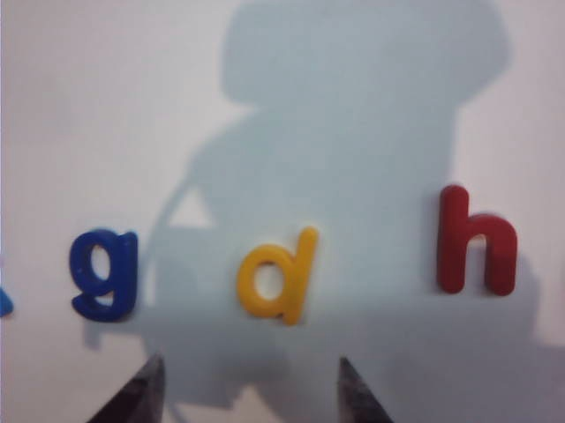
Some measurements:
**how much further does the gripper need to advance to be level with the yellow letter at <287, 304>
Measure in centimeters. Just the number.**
3.3

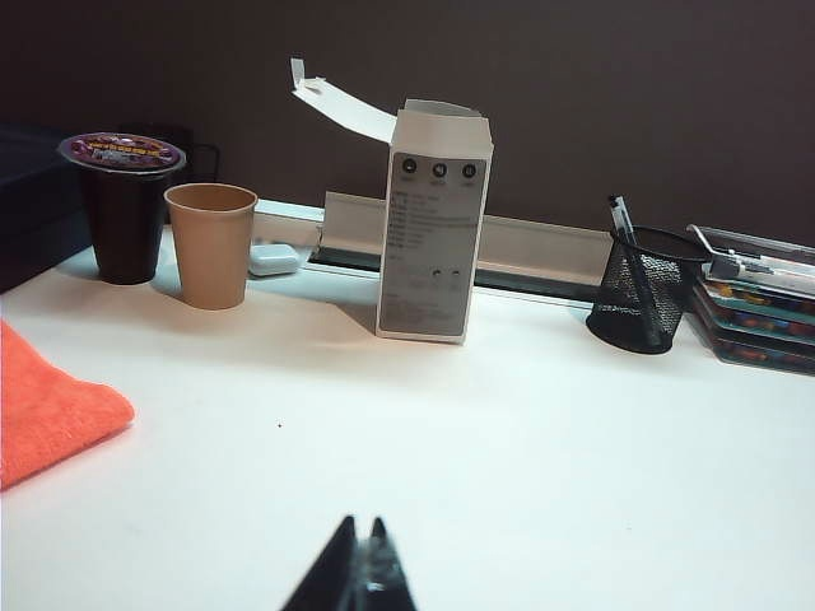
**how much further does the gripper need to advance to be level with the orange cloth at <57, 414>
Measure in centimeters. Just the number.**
19.6

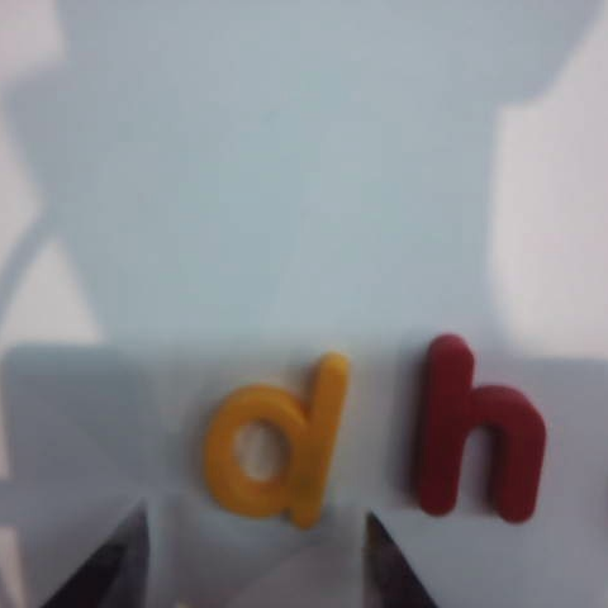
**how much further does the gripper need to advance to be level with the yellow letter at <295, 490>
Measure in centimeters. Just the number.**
0.9

